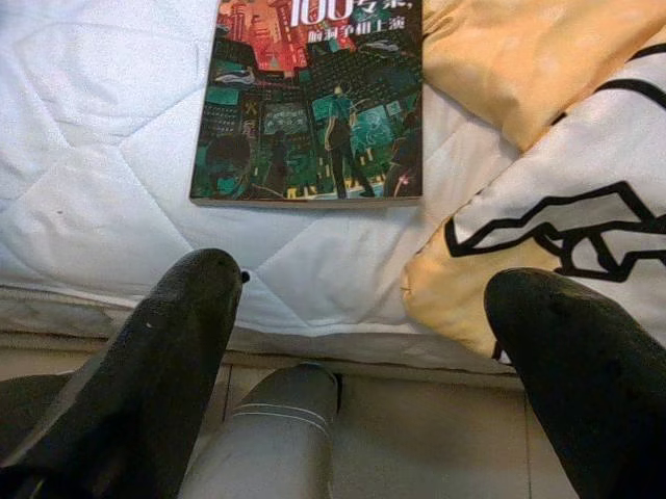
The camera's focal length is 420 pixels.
Operator: is the surface at (78, 162) behind the surface at (451, 232) depth-wise
Robot: yes
Operator: How far is the surface at (574, 141) from me, looking through this camera? A rough figure will do.
Robot: 22 cm
Operator: Give an estimate of the distance between the surface at (206, 193) and the surface at (78, 162). A rough figure will do.
Robot: 10 cm
Operator: Depth reading at the surface at (274, 279)? A rough figure will do.
Robot: 29 cm
